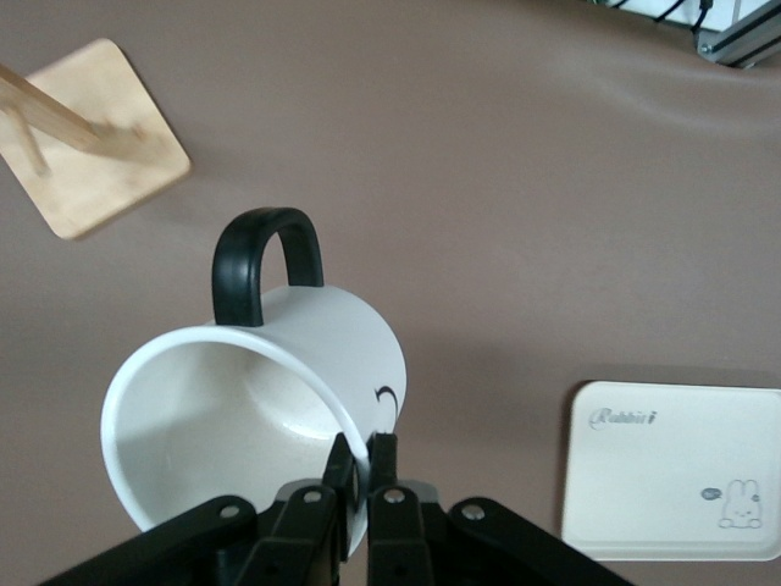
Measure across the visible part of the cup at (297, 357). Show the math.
Physical span ≈ 9.8 cm
Opposite edges: (113, 380), (397, 345)
Span in pixels = √((397 - 113)² + (380 - 345)²) = 286 px
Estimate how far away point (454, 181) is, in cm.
55.4
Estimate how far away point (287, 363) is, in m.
0.138
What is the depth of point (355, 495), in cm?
14.2
